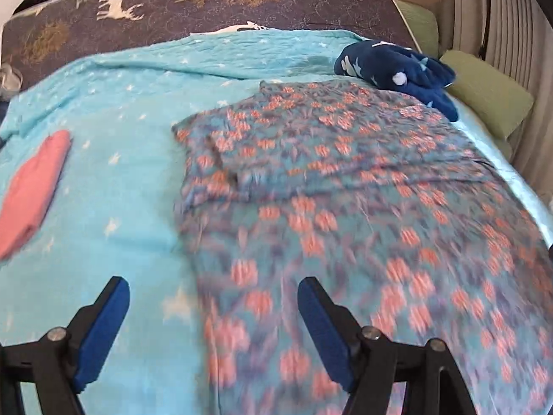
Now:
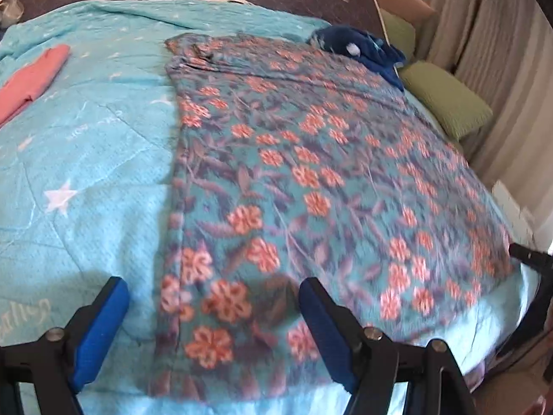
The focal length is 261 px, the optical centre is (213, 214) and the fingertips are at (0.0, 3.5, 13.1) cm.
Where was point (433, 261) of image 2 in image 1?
out of view
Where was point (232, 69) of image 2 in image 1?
[270, 190]
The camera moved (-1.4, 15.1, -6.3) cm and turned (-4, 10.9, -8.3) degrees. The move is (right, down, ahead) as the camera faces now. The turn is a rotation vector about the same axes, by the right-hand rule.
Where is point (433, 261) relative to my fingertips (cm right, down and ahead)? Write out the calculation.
Match in image 1: out of view, so can't triangulate
Depth by eye ≈ 13.9 cm
Right of the camera ≈ 16.3 cm
Down from the camera ≈ 3.5 cm
Offset = (right, down, depth) - fingertips = (16.3, 3.5, 13.9) - (0.0, 3.5, 13.1) = (16.3, 0.0, 0.8) cm
If I closed now, would that point be between the fingertips? no
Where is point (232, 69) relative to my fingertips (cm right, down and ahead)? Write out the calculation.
Match in image 1: (270, 190)
Lens distortion: too large to triangulate
Depth by eye ≈ 28.6 cm
Right of the camera ≈ 2.4 cm
Down from the camera ≈ -17.9 cm
Offset = (right, down, depth) - fingertips = (2.4, -17.9, 28.6) - (0.0, 3.5, 13.1) = (2.4, -21.4, 15.5) cm
If I closed now, would that point be between the fingertips? no
